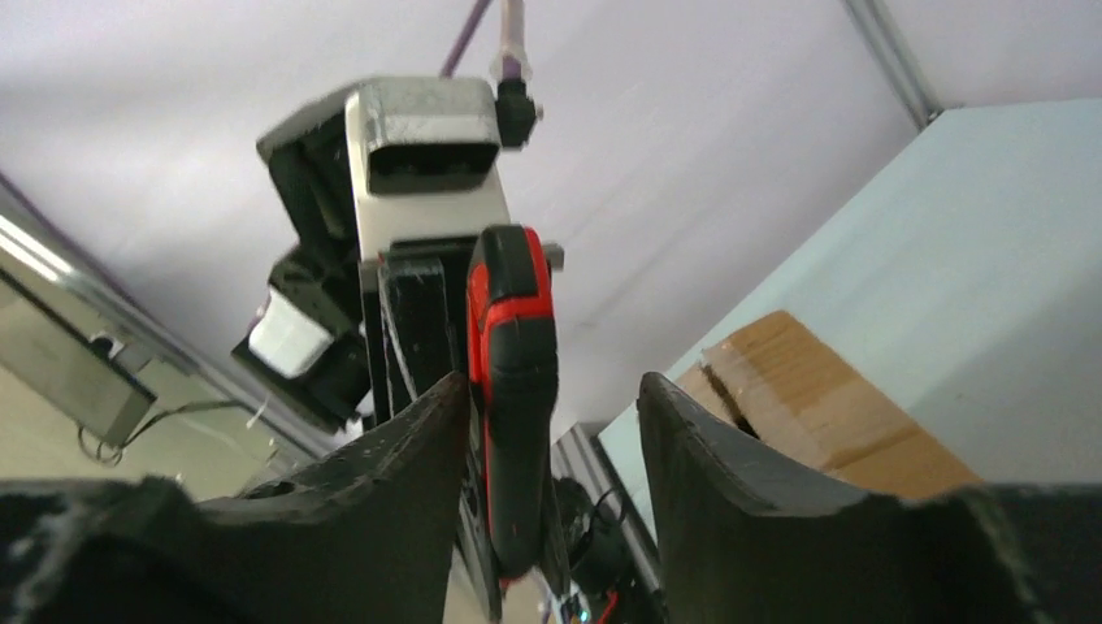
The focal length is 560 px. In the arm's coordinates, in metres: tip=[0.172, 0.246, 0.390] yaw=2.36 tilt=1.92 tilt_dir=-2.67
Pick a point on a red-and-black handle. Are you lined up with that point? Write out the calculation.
Red-and-black handle: pixel (511, 311)
Spot straight below the gripper: (553, 379)
Error right in the image ≈ 0.011 m (measured in the arm's xy plane; from this camera angle, the point appears left of the landing spot)
Error up in the image ≈ -0.012 m (measured in the arm's xy plane; from this camera angle, the point appears above the landing spot)
Image right, in the arm's axes = (cos(yaw), sin(yaw)) = (cos(2.36), sin(2.36)) = (-0.710, 0.704)
Image up, in the arm's axes = (-sin(yaw), cos(yaw)) = (-0.704, -0.710)
Move = error right × image right + error up × image up = 0.011 × (-0.710, 0.704) + (-0.012) × (-0.704, -0.710) = (0.001, 0.016) m
Goal = tip + move = (0.172, 0.246) + (0.001, 0.016) = (0.173, 0.262) m
Length of the move = √(0.001² + 0.016²) = 0.016 m
Lined up (within 0.02 m)? 0.016 < 0.02, so yes
